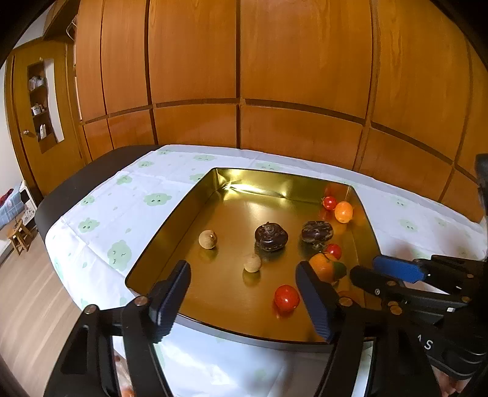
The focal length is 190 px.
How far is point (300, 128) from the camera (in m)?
0.488
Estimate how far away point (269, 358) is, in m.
0.147
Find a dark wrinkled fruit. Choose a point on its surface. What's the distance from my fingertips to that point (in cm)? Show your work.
Where the fingertips would meet: pixel (242, 261), depth ≈ 13.1 cm
Dark wrinkled fruit: pixel (271, 237), depth ≈ 24.6 cm
Ahead = object depth - fingertip depth = 24.6 - 13.1 = 11.5 cm
Right of the fingertips ≈ 3.9 cm
Down from the fingertips ≈ -0.2 cm
Total distance = sqrt(ahead^2 + right^2 + down^2) = sqrt(11.5^2 + 3.9^2 + (-0.2)^2) = 12.1 cm
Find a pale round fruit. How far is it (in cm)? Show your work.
Position in the image: (207, 239)
Edge pixels: (202, 231), (213, 247)
Apparent size = sqrt((213 - 202)^2 + (247 - 231)^2) = 19 px
Real size ≈ 2.6 cm
Distance = focal length * real size / apparent size = 190 * 2.6 / 19 = 26.0 cm
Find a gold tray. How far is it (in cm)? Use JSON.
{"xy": [227, 302], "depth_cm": 20.1}
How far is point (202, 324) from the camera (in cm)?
13.1
